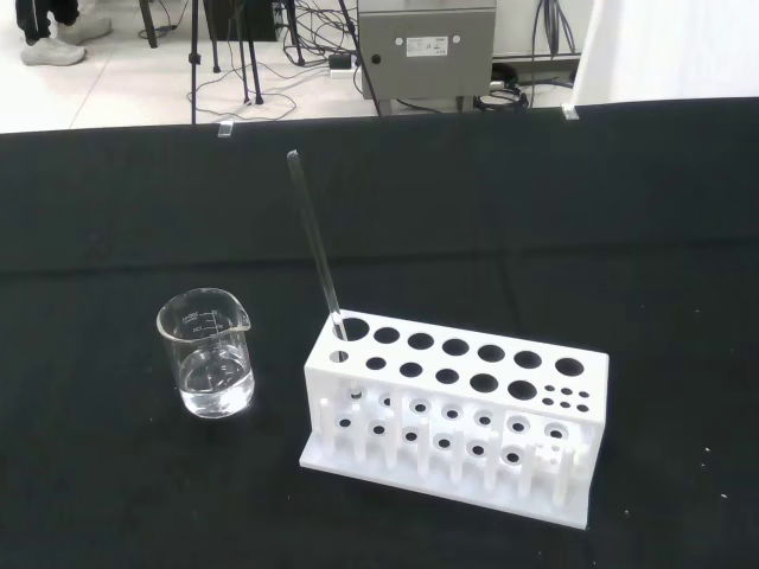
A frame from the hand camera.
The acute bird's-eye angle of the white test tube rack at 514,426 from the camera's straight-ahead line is 74°.
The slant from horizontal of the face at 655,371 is 0°.
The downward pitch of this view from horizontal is 40°.
